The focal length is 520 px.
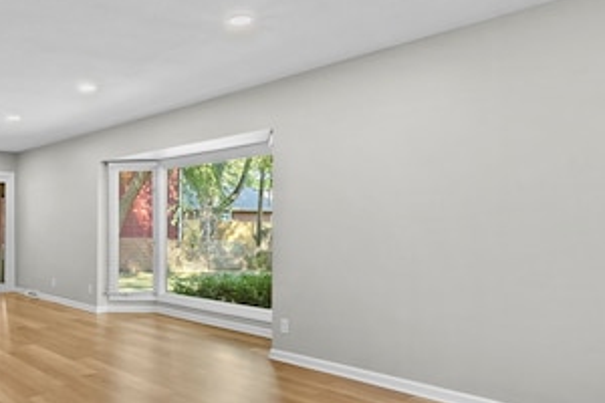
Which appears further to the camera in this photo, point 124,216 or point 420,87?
point 124,216

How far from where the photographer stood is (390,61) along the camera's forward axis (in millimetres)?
4038

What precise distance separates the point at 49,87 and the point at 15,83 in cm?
31

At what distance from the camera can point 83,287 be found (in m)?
6.53

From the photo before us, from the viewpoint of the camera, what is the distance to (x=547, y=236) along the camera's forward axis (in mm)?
3399

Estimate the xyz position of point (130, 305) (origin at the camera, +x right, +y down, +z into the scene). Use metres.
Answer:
(-2.29, 1.38, 6.53)

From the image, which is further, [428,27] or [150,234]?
[150,234]

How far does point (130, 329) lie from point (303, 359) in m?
2.14

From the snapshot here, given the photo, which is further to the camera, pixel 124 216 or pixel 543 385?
pixel 124 216

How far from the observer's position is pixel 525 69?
11.5ft

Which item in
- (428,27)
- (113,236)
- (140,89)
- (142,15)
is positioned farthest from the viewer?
(113,236)

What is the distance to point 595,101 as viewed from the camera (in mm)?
3294

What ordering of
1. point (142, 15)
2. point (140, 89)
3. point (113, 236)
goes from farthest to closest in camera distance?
point (113, 236) > point (140, 89) > point (142, 15)

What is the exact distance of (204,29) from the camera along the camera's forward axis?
11.0ft

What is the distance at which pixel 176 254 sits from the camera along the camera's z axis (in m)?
6.51

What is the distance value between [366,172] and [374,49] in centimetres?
88

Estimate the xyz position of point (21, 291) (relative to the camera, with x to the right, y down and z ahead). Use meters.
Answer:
(-4.56, 1.46, 7.62)

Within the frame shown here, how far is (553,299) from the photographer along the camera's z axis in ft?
11.0

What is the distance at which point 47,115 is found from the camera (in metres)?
5.47

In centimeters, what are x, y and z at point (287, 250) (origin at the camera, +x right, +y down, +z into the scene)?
(-18, 43, 455)

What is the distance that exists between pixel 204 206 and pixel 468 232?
343cm

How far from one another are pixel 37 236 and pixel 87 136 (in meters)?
2.00

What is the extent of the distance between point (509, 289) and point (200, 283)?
3712mm
